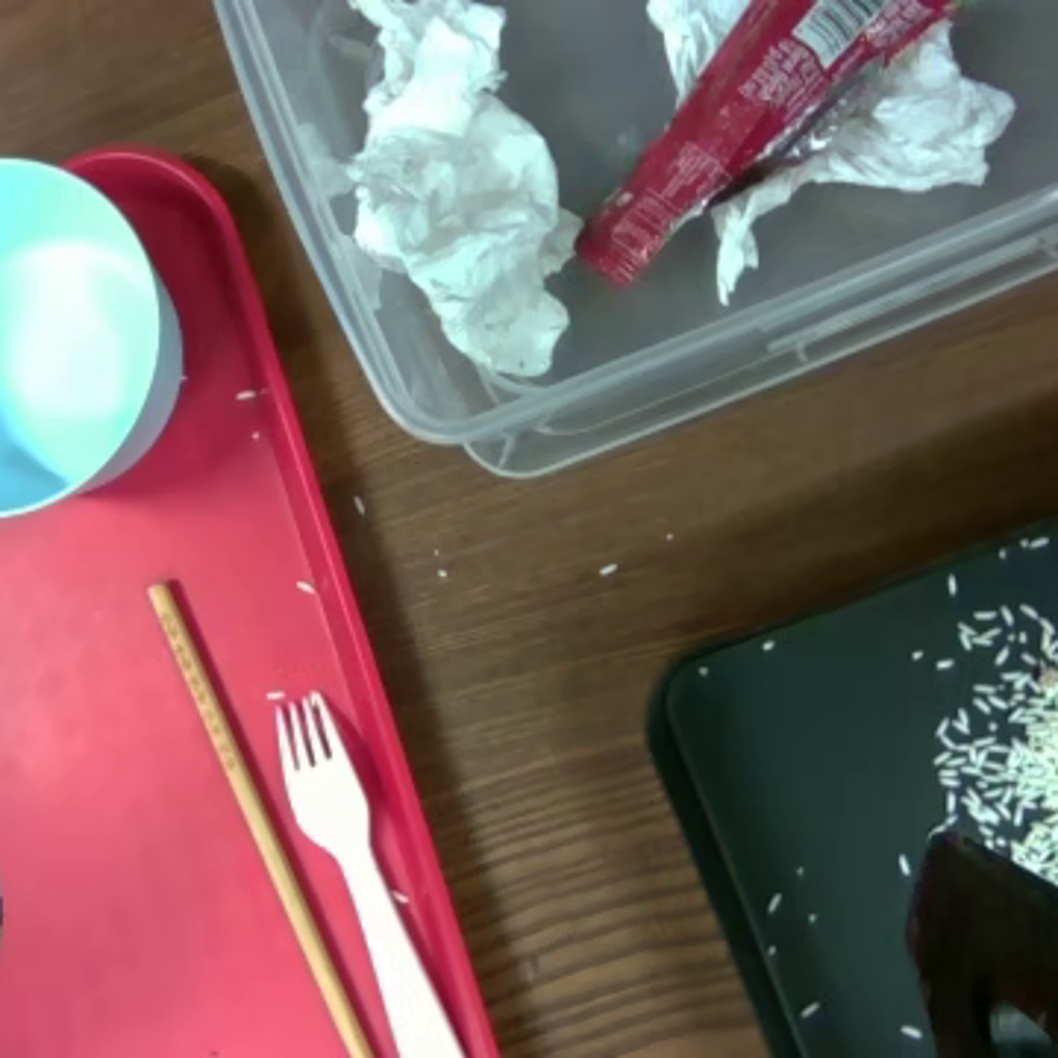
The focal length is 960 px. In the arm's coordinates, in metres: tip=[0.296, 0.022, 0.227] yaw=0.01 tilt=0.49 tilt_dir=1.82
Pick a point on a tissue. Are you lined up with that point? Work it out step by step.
Tissue: at (465, 224)
Spot straight below the gripper: (543, 661)
Gap right in the image ≈ -0.022 m
Gap up in the image ≈ 0.137 m
Image right, in the arm's axes = (cos(yaw), sin(yaw)) = (cos(0.01), sin(0.01)) = (1.000, 0.010)
Image up, in the arm's axes = (-sin(yaw), cos(yaw)) = (-0.010, 1.000)
Move = gap right * image right + gap up * image up = -0.022 * (1.000, 0.010) + 0.137 * (-0.010, 1.000) = (-0.023, 0.137) m
Goal = tip + move = (0.296, 0.022) + (-0.023, 0.137) = (0.273, 0.159) m
Length of the move = sqrt((-0.023)^2 + 0.137^2) = 0.139 m
Lined up (within 0.02 m)? 0.139 >= 0.02, so no
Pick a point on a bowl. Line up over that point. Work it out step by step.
Bowl: at (7, 327)
Spot straight below the gripper: (543, 661)
Gap right in the image ≈ -0.201 m
Gap up in the image ≈ 0.121 m
Image right, in the arm's axes = (cos(yaw), sin(yaw)) = (cos(0.01), sin(0.01)) = (1.000, 0.010)
Image up, in the arm's axes = (-sin(yaw), cos(yaw)) = (-0.010, 1.000)
Move = gap right * image right + gap up * image up = -0.201 * (1.000, 0.010) + 0.121 * (-0.010, 1.000) = (-0.202, 0.119) m
Goal = tip + move = (0.296, 0.022) + (-0.202, 0.119) = (0.094, 0.141) m
Length of the move = sqrt((-0.202)^2 + 0.119^2) = 0.234 m
Lined up before the move (within 0.02 m)? 0.234 >= 0.02, so no
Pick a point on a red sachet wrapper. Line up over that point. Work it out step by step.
Red sachet wrapper: at (803, 42)
Spot straight below the gripper: (543, 661)
Gap right in the image ≈ 0.081 m
Gap up in the image ≈ 0.193 m
Image right, in the arm's axes = (cos(yaw), sin(yaw)) = (cos(0.01), sin(0.01)) = (1.000, 0.010)
Image up, in the arm's axes = (-sin(yaw), cos(yaw)) = (-0.010, 1.000)
Move = gap right * image right + gap up * image up = 0.081 * (1.000, 0.010) + 0.193 * (-0.010, 1.000) = (0.079, 0.194) m
Goal = tip + move = (0.296, 0.022) + (0.079, 0.194) = (0.375, 0.216) m
Length of the move = sqrt(0.079^2 + 0.194^2) = 0.209 m
Lined up before the move (within 0.02 m)? 0.209 >= 0.02, so no
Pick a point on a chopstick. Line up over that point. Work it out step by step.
Chopstick: at (163, 601)
Spot straight below the gripper: (543, 661)
Gap right in the image ≈ -0.137 m
Gap up in the image ≈ 0.019 m
Image right, in the arm's axes = (cos(yaw), sin(yaw)) = (cos(0.01), sin(0.01)) = (1.000, 0.010)
Image up, in the arm's axes = (-sin(yaw), cos(yaw)) = (-0.010, 1.000)
Move = gap right * image right + gap up * image up = -0.137 * (1.000, 0.010) + 0.019 * (-0.010, 1.000) = (-0.137, 0.018) m
Goal = tip + move = (0.296, 0.022) + (-0.137, 0.018) = (0.159, 0.040) m
Length of the move = sqrt((-0.137)^2 + 0.018^2) = 0.138 m
Lined up before the move (within 0.02 m)? 0.138 >= 0.02, so no
